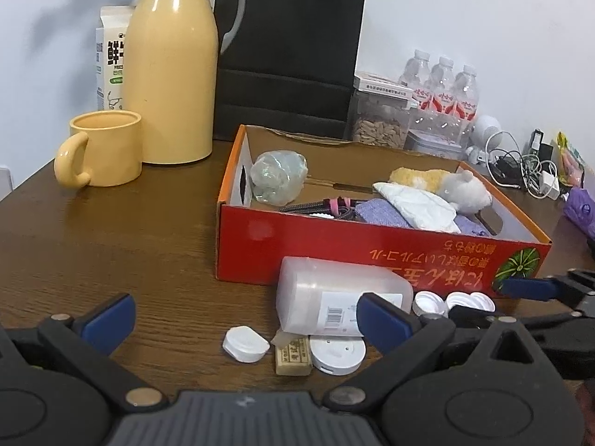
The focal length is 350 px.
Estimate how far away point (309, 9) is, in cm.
50.5
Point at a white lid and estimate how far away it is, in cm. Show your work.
Location: (247, 344)
Edges: (226, 331), (262, 358)
Size in the image = sqrt((262 - 226)^2 + (358 - 331)^2) = 45 px
Physical size ≈ 2.8 cm
Depth = focal length * physical size / size in the image = 350 * 2.8 / 45 = 21.8 cm
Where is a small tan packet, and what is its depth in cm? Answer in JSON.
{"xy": [293, 358], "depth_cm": 20.2}
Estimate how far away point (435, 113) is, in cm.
62.3
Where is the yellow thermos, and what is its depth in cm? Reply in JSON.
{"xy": [170, 63], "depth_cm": 41.9}
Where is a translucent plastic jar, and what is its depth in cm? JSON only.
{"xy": [337, 295], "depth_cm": 19.8}
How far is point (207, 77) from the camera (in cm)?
46.0
